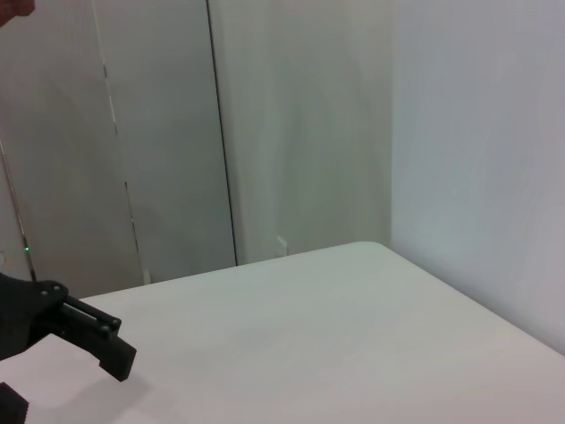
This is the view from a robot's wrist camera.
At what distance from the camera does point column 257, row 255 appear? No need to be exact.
164 centimeters
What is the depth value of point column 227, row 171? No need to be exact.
184 centimeters
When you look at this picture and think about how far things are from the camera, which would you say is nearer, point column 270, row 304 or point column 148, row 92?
point column 270, row 304
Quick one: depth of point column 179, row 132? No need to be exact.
178 centimeters
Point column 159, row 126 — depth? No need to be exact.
176 centimeters
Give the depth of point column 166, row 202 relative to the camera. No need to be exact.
185 centimeters
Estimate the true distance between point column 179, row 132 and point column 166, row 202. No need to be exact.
25 centimeters
